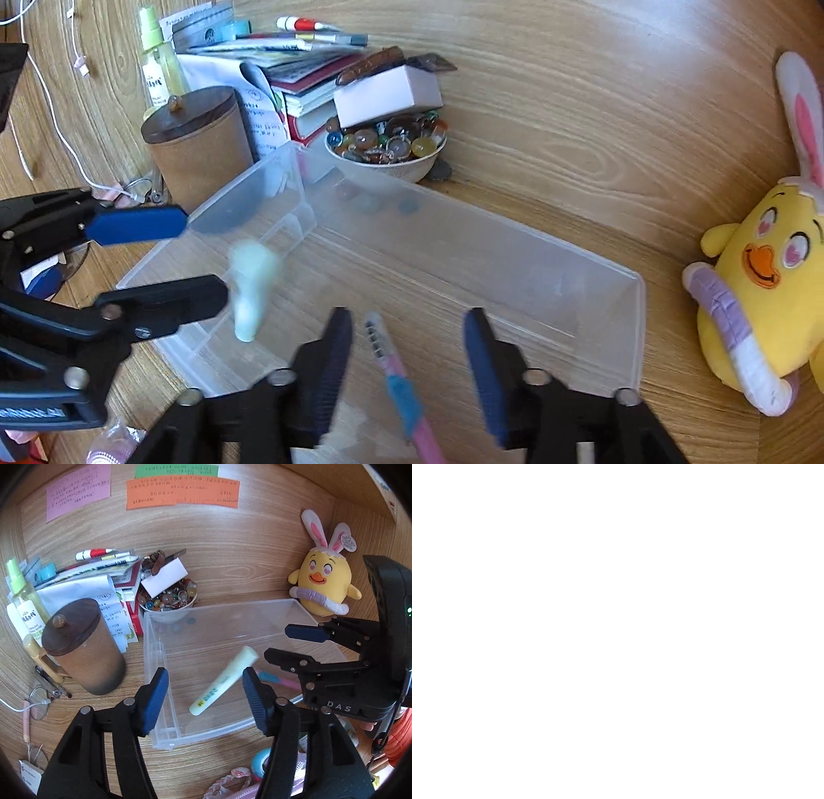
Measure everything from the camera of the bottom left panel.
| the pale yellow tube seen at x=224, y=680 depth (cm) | 15.5 |
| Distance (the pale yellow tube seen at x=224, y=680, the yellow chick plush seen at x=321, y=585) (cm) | 32.0 |
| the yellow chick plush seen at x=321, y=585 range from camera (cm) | 28.3 |
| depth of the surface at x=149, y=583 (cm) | 23.2 |
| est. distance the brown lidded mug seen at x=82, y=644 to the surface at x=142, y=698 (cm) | 10.1 |
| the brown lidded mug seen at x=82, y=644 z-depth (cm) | 12.3 |
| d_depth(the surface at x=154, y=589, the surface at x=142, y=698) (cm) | 16.0 |
